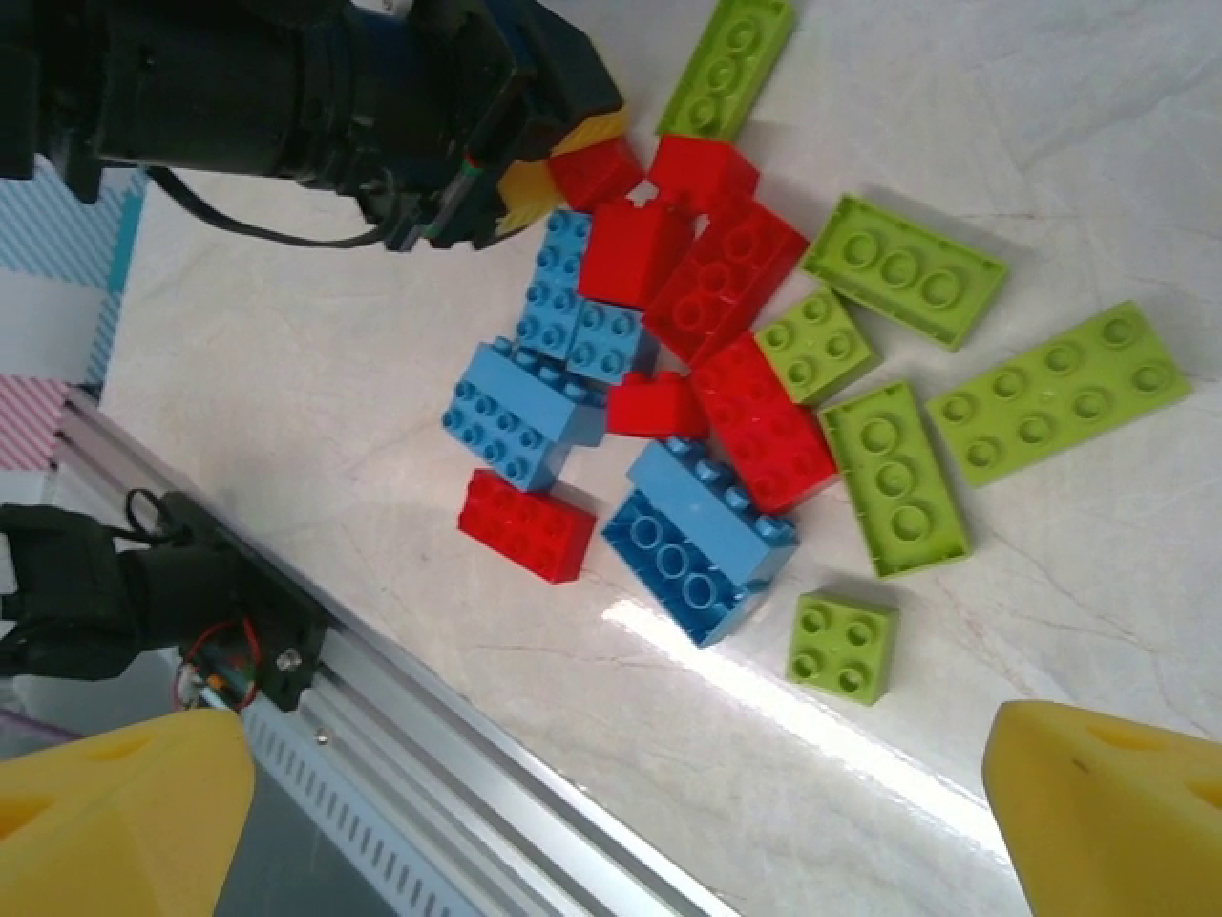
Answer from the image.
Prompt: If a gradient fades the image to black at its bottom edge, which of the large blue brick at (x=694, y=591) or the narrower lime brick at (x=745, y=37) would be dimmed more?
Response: the large blue brick

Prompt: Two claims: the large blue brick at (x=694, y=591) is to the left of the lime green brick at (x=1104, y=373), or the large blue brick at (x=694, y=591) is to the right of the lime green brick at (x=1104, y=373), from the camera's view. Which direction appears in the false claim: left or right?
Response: right

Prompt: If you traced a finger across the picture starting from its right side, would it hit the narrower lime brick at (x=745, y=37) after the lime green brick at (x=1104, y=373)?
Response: yes

